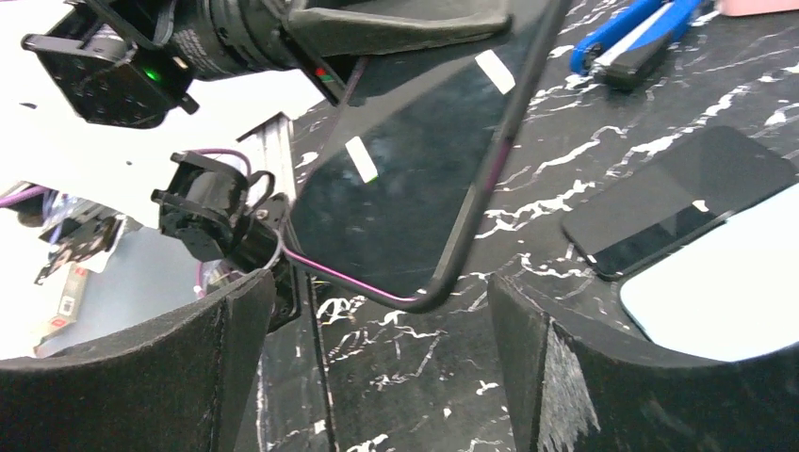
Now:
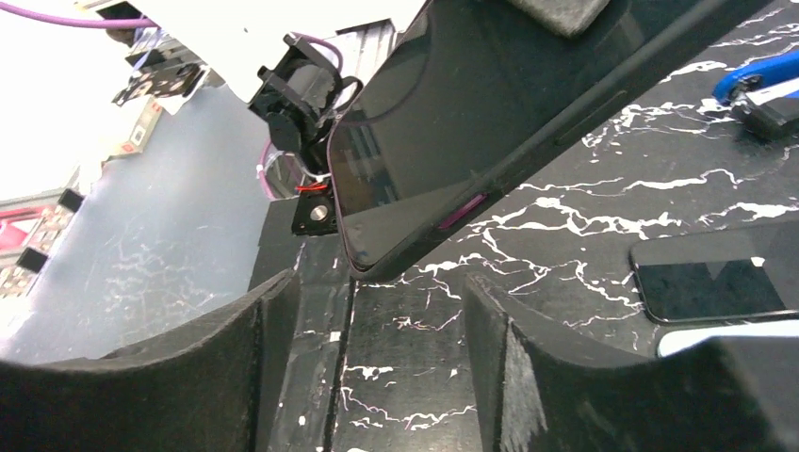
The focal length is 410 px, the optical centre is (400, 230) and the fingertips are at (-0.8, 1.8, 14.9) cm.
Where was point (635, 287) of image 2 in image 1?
[580, 256]
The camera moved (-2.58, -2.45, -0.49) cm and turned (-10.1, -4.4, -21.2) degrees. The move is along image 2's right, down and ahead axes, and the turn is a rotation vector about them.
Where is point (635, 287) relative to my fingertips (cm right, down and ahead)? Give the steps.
Same point in image 1: (580, 256)
Lens distortion: small
Corrected for the turn = (580, 256) rotated by (10.1, 4.4, 21.2) degrees = (607, 256)
Disparity in y = 256 - 287 = -31 px
Pixels from centre = 256 - 230 = 26 px
Depth = (focal length * move down - pixels from centre * move ahead) / disparity = (410 * (-2.45) - 26 * (-0.49)) / (-31) = (-1004.5 - (-12.74)) / (-31) = -991.76 / (-31) = 32.0 cm
Right of the camera: about 18.5 cm
Down from the camera: about 4.5 cm
From the fingertips = (right, down, depth) - fingertips = (18.5, 4.5, 32.0) - (-0.8, 1.8, 14.9) = (19.3, 2.7, 17.1) cm
Is that point where the fingertips would close? no
